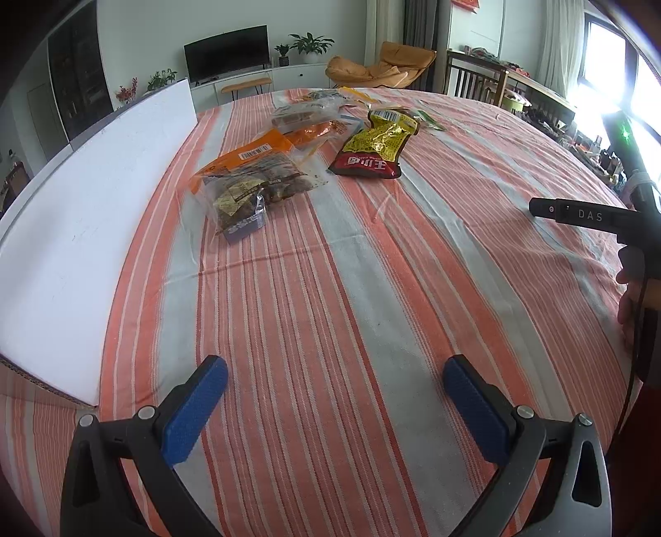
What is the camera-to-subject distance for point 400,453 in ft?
0.288

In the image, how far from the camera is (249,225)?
0.162 metres

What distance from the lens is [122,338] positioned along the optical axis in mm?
117

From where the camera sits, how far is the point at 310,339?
121 mm

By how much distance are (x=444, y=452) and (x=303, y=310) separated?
0.099 metres

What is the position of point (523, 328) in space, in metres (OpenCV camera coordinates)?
(0.112, 0.026, 0.119)

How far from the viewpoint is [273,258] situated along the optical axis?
15.1 cm

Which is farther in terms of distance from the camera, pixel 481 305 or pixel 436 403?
pixel 481 305

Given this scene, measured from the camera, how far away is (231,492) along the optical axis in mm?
76

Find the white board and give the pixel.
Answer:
(95,215)

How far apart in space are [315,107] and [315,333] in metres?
0.279

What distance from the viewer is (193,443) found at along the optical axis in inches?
2.62

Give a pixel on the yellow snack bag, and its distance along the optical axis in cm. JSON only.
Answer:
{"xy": [378, 148], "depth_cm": 21.9}

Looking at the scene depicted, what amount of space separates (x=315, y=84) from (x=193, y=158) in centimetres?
258.3

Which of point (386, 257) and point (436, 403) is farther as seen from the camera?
point (386, 257)

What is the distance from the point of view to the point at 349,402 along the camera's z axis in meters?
0.103

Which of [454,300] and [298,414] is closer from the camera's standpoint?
[298,414]

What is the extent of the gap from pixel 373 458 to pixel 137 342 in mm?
142

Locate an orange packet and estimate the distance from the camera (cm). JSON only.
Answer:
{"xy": [310, 134], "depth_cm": 23.5}

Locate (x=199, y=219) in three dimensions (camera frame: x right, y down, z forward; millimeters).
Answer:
(-107, -51, 178)
